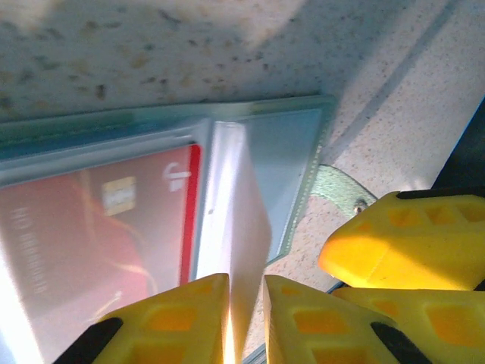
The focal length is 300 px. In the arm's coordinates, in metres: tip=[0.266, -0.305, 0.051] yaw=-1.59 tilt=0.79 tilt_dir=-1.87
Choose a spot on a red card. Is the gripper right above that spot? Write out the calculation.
Red card: pixel (106, 228)
Where the gripper would land: (191, 238)
Gap right in the image ≈ -0.025 m
Gap up in the image ≈ 0.025 m
Image right, in the arm's axes = (cos(yaw), sin(yaw)) = (cos(-1.59), sin(-1.59)) = (-0.019, -1.000)
Image up, in the arm's axes = (-sin(yaw), cos(yaw)) = (1.000, -0.019)
Move = gap right * image right + gap up * image up = -0.025 * (-0.019, -1.000) + 0.025 * (1.000, -0.019) = (0.025, 0.025) m
Goal = tip + move = (0.266, -0.305) + (0.025, 0.025) = (0.291, -0.280) m
Distance to move = sqrt(0.025^2 + 0.025^2) = 0.035 m
Lined up (within 0.02 m)? 0.035 >= 0.02, so no
